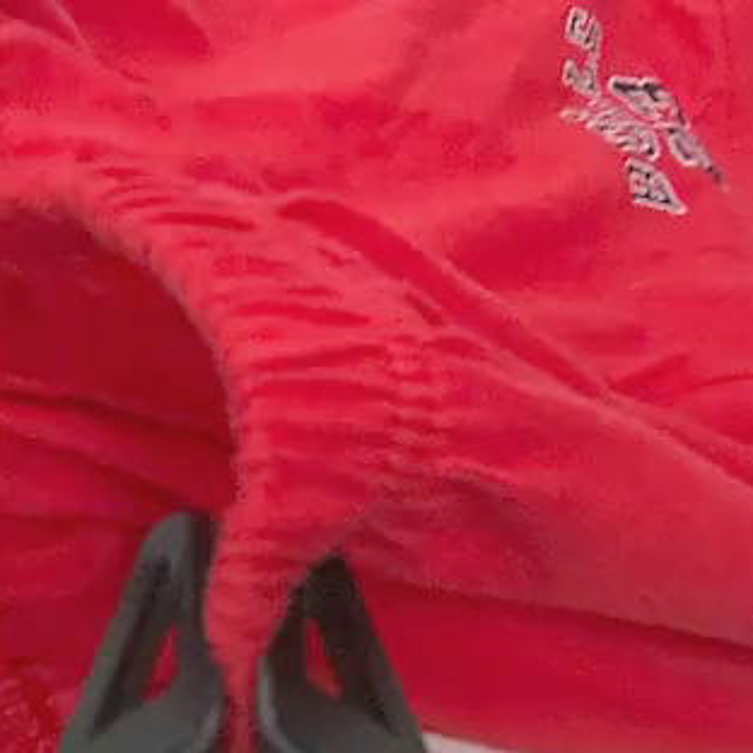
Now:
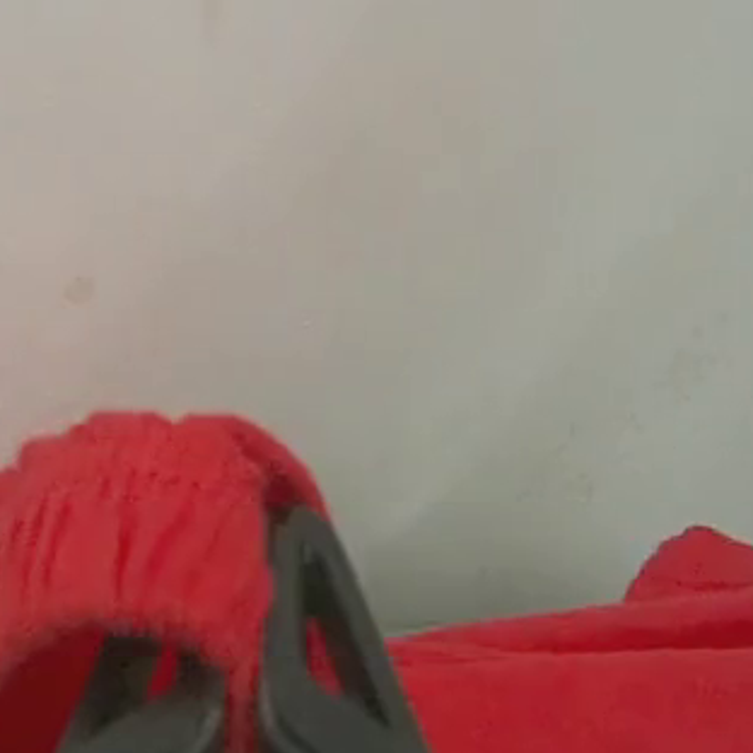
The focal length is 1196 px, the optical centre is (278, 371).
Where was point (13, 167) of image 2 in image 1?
out of view
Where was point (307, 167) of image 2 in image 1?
out of view
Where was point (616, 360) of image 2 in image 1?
out of view
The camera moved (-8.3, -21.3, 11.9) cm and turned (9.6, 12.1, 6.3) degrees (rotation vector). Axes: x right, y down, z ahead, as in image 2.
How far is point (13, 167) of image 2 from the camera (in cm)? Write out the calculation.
Same point in image 1: out of view, so can't triangulate
Estimated depth ≈ 28.0 cm
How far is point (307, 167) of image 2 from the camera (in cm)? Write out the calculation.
Same point in image 1: out of view, so can't triangulate
Estimated depth ≈ 32.0 cm
